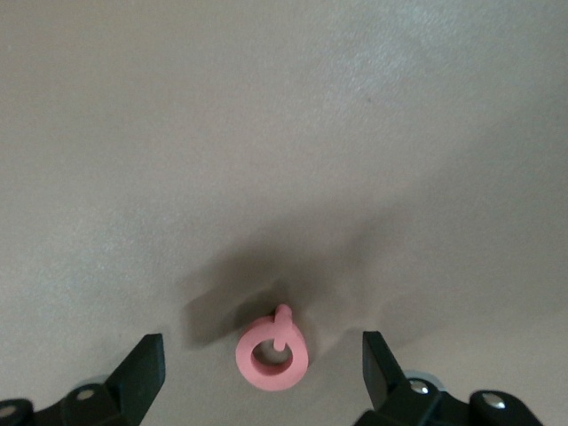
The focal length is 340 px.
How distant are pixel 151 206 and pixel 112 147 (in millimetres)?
30

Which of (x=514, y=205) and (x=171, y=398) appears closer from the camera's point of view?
(x=514, y=205)

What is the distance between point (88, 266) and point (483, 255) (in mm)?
178

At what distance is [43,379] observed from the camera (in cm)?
16.9

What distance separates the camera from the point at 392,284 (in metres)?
0.152

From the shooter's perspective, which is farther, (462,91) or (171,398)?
(171,398)

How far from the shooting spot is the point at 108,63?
143 mm

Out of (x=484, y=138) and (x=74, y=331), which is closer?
(x=484, y=138)

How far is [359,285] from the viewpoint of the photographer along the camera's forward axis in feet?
0.502

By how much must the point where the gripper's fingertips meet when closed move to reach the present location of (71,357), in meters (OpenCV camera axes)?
(-0.094, 0.010, 0.003)

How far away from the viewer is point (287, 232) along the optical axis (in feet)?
0.495

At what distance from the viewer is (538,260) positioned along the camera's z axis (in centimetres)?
14.7

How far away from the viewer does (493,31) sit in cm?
13.4

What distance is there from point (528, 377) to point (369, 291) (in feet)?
0.275

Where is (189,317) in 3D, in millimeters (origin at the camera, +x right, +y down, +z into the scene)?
(-45, 48, 160)

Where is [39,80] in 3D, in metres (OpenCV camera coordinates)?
(-0.106, -0.058, 0.146)

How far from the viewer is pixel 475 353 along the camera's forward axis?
155mm

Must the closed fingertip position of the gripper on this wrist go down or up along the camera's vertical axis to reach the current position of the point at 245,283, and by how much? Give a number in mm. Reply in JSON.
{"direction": "up", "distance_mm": 28}

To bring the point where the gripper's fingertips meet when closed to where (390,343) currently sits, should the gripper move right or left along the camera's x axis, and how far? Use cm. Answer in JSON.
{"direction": "right", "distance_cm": 5.9}

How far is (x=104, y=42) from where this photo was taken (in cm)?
14.2

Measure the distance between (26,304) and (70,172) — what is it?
2.73 inches

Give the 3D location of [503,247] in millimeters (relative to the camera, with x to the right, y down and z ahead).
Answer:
(94, 14, 147)

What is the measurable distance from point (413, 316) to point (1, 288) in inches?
7.62

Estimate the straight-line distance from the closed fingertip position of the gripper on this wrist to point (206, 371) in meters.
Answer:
0.032

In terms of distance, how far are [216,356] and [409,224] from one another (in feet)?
0.353
